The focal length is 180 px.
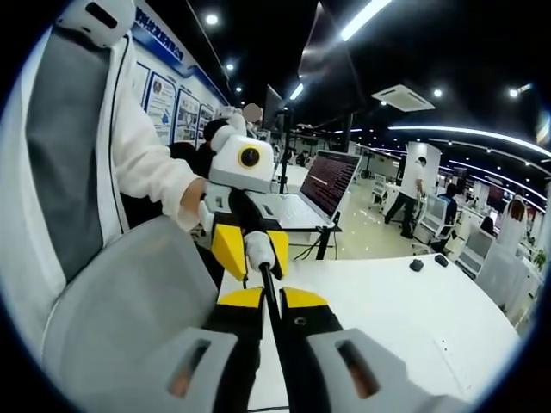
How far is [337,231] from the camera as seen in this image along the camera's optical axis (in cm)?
58.0

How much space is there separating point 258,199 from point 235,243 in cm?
9.2

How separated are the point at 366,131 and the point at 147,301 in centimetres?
610.6

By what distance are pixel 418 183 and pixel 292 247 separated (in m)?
2.605

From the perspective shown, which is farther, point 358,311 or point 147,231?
point 358,311

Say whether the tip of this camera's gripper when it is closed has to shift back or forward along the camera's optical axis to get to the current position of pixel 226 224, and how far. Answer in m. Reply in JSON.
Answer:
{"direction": "forward", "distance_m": 0.021}

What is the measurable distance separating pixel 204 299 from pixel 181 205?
246mm

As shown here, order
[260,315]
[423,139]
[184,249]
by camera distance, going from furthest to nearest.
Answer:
[423,139]
[184,249]
[260,315]

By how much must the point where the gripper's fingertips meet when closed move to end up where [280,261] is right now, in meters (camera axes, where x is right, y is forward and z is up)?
(-0.001, 0.011, 0.020)

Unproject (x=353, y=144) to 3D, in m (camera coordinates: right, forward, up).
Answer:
(2.513, 5.274, 2.036)

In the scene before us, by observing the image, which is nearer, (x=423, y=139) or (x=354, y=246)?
(x=354, y=246)

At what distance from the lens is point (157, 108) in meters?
1.528

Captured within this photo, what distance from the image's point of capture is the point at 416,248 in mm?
2338

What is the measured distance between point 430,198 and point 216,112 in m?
4.451

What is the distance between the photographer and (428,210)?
6.764 ft

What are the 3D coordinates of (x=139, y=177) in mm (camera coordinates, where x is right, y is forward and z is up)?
(-244, 252, 53)

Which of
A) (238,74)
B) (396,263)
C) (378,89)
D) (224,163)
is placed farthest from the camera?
(238,74)

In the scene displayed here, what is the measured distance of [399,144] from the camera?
4668mm

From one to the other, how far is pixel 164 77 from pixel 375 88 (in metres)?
3.197

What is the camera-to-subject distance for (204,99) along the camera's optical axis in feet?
8.984

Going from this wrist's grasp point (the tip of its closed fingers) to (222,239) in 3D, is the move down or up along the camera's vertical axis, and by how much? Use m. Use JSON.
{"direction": "up", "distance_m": 0.037}

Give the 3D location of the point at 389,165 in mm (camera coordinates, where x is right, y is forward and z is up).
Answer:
(3734, 5018, 1381)

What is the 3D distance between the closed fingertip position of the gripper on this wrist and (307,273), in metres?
0.466

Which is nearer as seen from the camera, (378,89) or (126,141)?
(126,141)

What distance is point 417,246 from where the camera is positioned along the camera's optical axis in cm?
237.5

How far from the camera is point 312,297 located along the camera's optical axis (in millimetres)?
89

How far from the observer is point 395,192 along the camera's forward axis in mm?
3380
